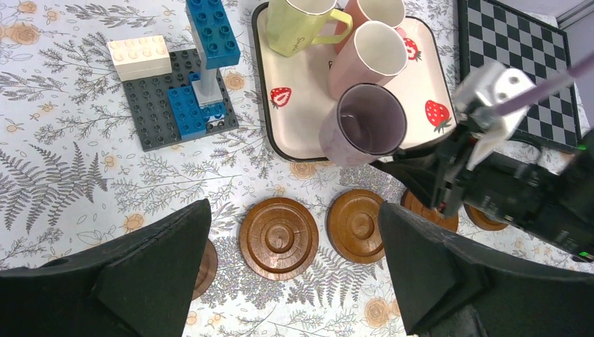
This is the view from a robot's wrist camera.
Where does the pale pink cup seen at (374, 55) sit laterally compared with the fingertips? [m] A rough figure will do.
right 0.11 m

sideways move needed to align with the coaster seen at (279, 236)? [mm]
left 24 mm

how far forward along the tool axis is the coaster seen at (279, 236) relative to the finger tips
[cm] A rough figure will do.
11 cm

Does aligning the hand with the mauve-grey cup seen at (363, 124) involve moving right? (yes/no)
yes

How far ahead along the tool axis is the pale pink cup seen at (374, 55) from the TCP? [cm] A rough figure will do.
33 cm

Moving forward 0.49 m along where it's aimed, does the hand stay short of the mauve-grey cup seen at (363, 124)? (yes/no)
no

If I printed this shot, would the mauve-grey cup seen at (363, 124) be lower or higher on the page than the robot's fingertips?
higher

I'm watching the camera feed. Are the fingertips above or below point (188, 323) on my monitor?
above

